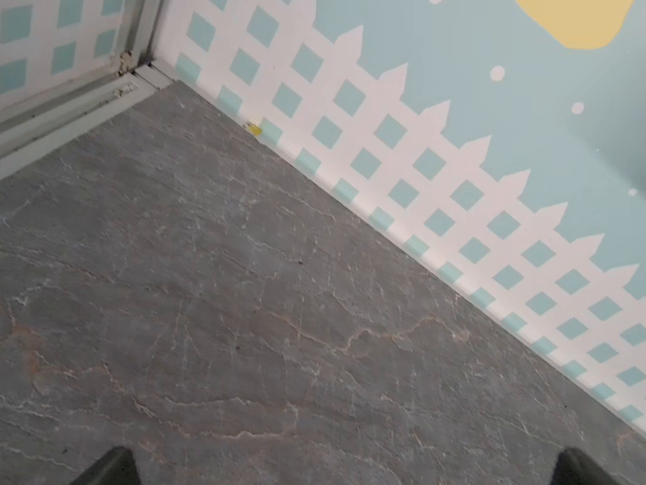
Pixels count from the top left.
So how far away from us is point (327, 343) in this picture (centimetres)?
37.3
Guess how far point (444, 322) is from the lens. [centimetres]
47.9
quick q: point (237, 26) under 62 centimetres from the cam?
Yes
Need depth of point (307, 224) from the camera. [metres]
0.452
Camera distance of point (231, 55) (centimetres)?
49.1
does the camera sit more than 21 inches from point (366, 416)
No
